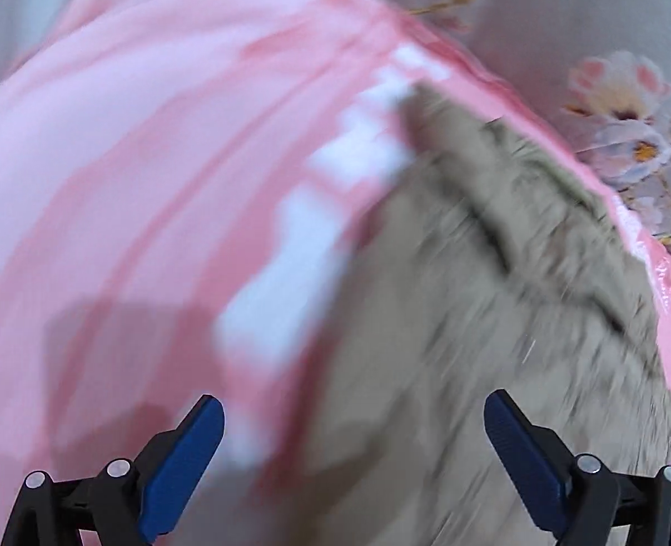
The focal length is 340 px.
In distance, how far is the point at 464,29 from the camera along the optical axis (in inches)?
17.08

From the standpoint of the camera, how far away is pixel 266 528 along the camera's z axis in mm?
112

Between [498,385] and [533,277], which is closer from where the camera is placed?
[498,385]

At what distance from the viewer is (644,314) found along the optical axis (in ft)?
1.054

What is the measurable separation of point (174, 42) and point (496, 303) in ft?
1.185

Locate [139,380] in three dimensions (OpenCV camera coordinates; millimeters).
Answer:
(-86, 45, 125)

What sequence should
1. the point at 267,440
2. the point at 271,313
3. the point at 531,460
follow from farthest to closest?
1. the point at 271,313
2. the point at 267,440
3. the point at 531,460

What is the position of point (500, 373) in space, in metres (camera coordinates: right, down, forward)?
(0.096, 0.057, 0.175)

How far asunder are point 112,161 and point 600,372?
386 millimetres

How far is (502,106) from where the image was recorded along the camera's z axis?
1.620ft

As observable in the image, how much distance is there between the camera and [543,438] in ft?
0.228

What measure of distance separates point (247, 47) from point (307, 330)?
29.2cm

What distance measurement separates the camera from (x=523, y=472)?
0.228ft

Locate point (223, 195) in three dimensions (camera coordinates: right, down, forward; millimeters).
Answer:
(-67, -47, 195)

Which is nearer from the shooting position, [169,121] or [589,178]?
[169,121]

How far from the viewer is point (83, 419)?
10.5 cm

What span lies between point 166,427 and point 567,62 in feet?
2.191

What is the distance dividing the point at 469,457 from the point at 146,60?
379 mm

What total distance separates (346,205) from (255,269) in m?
0.086

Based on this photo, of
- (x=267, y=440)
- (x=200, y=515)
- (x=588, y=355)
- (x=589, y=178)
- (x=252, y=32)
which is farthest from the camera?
(x=589, y=178)

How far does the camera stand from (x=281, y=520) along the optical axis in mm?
116

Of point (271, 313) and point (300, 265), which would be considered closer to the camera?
point (271, 313)

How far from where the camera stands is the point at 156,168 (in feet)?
0.612
